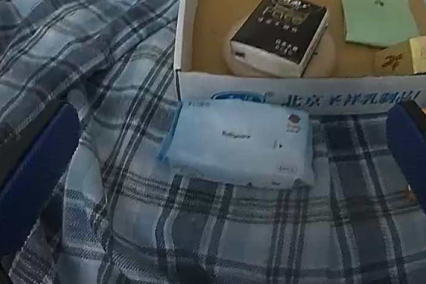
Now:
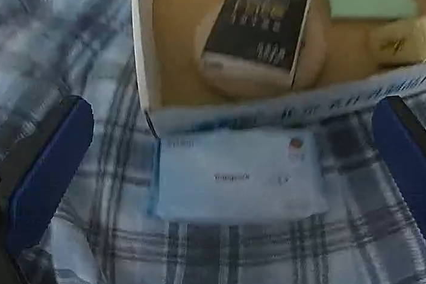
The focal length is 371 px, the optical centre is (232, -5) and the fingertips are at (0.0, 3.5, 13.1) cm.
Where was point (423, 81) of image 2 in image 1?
[416, 96]
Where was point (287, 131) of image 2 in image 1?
[288, 108]
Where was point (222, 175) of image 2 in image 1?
[228, 132]
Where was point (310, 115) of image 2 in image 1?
[312, 107]
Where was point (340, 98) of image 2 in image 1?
[340, 95]
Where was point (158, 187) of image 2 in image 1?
[173, 135]
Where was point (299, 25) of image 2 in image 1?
[313, 32]
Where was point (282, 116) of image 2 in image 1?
[287, 101]
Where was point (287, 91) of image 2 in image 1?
[294, 78]
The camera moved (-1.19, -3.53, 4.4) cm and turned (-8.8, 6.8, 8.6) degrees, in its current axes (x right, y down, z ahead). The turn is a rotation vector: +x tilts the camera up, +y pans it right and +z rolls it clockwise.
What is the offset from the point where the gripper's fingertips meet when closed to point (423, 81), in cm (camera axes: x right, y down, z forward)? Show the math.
Match in image 1: (416, 96)
Lens distortion: large, but it mostly cancels out here
With the camera's turn undone = (416, 96) rotated by (8.8, -6.8, -8.6) degrees = (368, 10)
Shift in y = 10 - 81 = -71 px
Pixels from centre = 10 - (-5) = 15 px
Depth = (focal length * move down - pixels from centre * move ahead) / shift = (371 * (-3.53) - 15 * 4.4) / (-71) = (-1309.63 - 66) / (-71) = -1375.63 / (-71) = 19.4 cm
Right of the camera ~ 11.2 cm
Down from the camera ~ 5.1 cm
Offset = (right, down, depth) - fingertips = (11.2, 5.1, 19.4) - (0.0, 3.5, 13.1) = (11.2, 1.6, 6.3) cm
Is that point where the fingertips would close? no
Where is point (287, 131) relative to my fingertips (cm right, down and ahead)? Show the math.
Match in image 1: (288, 108)
Lens distortion: small
With the camera's turn undone = (288, 108) rotated by (8.8, -6.8, -8.6) degrees = (254, 41)
Shift in y = 41 - 131 = -90 px
Pixels from centre = 41 - (-5) = 46 px
Depth = (focal length * move down - pixels from centre * move ahead) / shift = (371 * (-3.53) - 46 * 4.4) / (-90) = (-1309.63 - 202.4) / (-90) = -1512.03 / (-90) = 16.8 cm
Right of the camera ~ 2.6 cm
Down from the camera ~ 6.5 cm
Offset = (right, down, depth) - fingertips = (2.6, 6.5, 16.8) - (0.0, 3.5, 13.1) = (2.6, 3.0, 3.7) cm
Is that point where the fingertips would close? no
